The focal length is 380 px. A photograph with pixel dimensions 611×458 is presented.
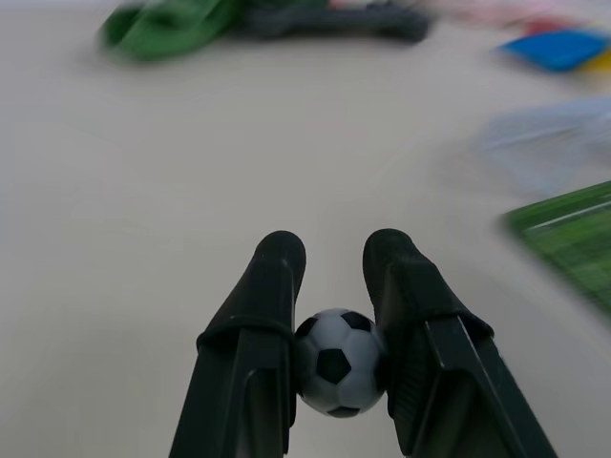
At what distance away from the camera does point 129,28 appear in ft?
1.149

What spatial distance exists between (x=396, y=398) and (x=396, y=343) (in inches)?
0.42

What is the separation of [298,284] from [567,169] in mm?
231

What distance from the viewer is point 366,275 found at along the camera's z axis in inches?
3.78

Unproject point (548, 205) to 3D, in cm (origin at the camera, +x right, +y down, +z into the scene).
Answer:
(13.5, -1.4, 20.7)

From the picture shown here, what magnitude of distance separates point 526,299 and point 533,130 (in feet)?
0.545

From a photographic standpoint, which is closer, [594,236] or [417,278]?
[417,278]

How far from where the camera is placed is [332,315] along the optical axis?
0.076m

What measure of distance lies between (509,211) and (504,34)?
14.30 inches

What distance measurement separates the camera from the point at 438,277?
7.1 centimetres

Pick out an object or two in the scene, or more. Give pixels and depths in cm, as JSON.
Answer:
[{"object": "soccer ball", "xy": [338, 361], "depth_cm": 6.9}]

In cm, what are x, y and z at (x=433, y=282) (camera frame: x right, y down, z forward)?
(2.4, 1.0, 7.0)

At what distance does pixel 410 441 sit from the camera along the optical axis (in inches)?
2.55

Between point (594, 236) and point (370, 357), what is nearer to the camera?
point (370, 357)

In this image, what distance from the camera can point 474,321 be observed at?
0.207 feet

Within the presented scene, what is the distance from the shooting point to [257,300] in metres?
0.066

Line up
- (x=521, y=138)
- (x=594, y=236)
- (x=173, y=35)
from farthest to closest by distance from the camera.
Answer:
(x=173, y=35) > (x=521, y=138) > (x=594, y=236)

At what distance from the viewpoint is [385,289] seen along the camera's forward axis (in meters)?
0.078
